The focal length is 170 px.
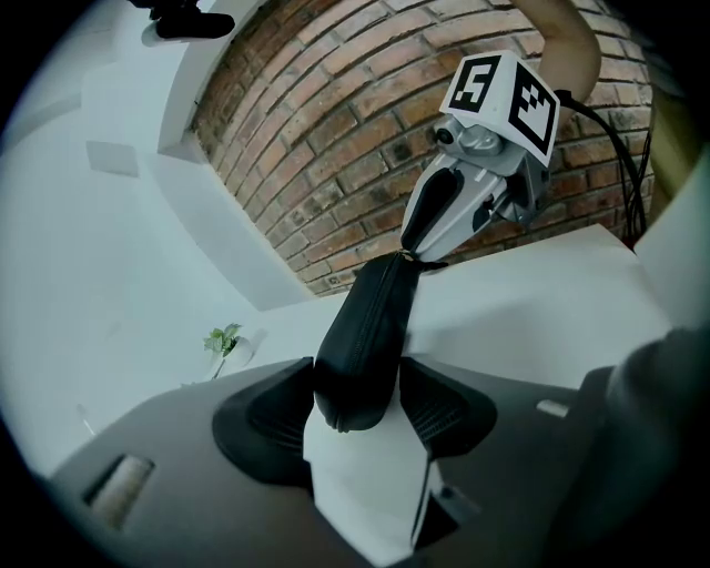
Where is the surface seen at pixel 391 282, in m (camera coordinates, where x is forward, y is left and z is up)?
(0.134, -0.027, -0.001)

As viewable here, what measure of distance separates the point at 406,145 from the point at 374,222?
184mm

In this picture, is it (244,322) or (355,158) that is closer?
(355,158)

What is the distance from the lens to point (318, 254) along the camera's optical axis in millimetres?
522

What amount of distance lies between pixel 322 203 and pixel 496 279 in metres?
0.402

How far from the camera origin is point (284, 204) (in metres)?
0.436

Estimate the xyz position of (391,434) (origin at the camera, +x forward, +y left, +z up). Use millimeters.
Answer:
(95, -24, -113)

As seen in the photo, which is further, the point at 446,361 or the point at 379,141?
the point at 379,141

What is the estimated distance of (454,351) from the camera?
4.71 inches

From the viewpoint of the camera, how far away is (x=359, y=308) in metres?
0.119

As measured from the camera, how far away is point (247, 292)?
0.482 meters

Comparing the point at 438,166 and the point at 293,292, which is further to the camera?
the point at 293,292

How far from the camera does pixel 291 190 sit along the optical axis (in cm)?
40.1

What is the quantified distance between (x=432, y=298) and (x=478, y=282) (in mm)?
53

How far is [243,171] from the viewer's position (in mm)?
396

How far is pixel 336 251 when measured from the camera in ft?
1.606

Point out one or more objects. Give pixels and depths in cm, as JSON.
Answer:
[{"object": "case", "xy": [367, 327], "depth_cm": 10.9}]

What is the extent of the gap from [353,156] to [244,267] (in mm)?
461
